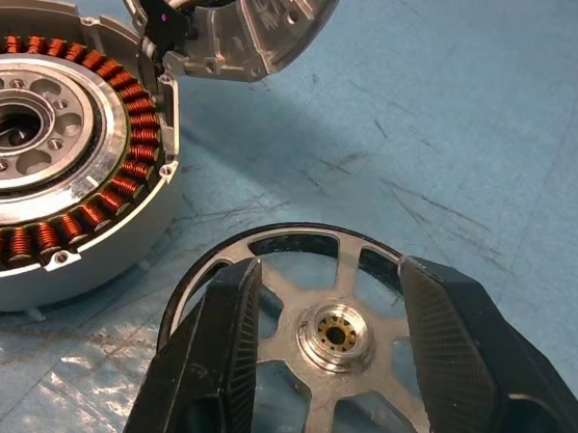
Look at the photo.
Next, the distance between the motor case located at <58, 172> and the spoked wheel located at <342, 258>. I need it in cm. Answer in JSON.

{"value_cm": 8.9}

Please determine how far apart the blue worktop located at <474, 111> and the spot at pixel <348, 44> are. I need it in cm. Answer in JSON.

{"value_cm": 7.0}

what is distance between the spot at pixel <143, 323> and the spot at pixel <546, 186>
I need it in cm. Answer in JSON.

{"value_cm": 17.5}

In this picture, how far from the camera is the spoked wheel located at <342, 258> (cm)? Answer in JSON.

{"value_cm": 13.8}

